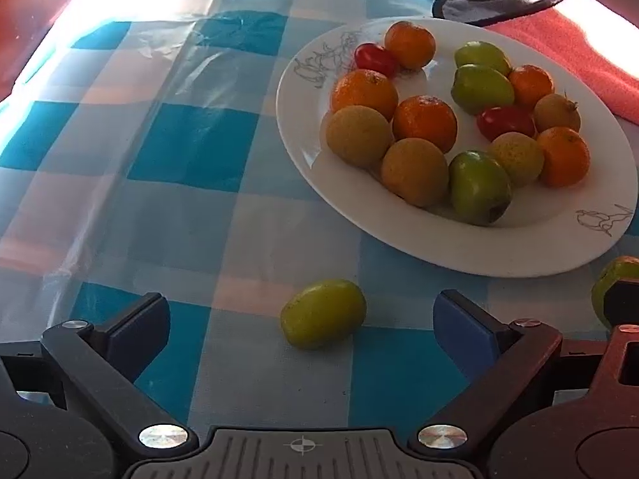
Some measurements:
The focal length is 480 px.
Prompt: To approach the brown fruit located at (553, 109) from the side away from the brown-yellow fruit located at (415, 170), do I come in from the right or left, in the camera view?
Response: Right

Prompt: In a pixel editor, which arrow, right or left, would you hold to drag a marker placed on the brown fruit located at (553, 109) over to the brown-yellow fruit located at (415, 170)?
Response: Left

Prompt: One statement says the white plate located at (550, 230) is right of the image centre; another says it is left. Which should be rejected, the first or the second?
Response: The second

